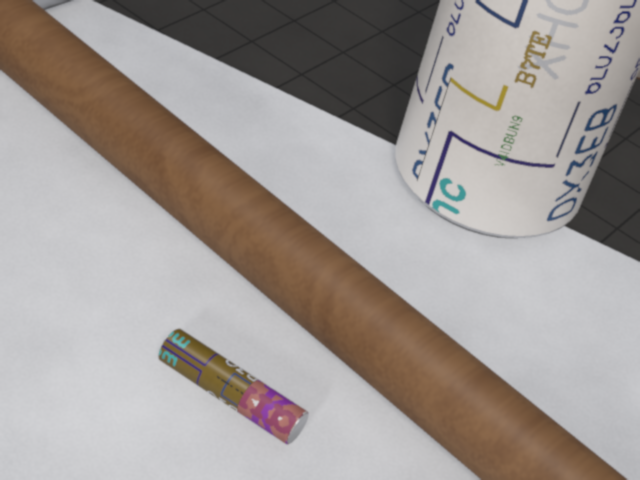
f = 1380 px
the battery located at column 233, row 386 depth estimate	0.370 metres.
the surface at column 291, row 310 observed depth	0.394 metres.
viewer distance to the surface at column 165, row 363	0.379 metres.
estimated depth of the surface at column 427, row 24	0.548 metres.
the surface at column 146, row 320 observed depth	0.394 metres.
